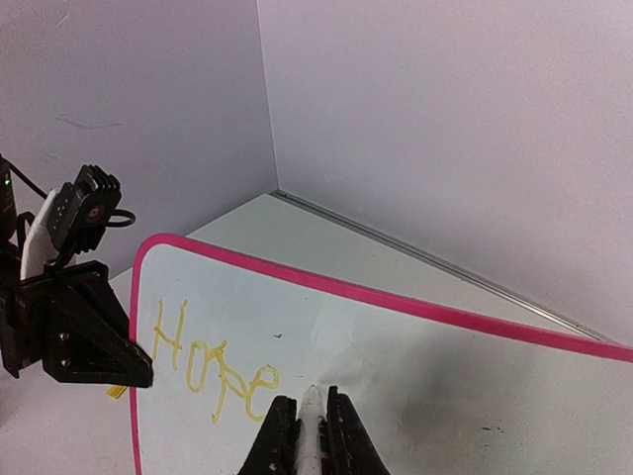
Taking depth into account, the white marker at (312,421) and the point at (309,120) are 630 millimetres apart.
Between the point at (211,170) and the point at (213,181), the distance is 25 millimetres.
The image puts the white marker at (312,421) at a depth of 80 millimetres.
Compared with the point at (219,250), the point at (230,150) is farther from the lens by 534 millimetres.
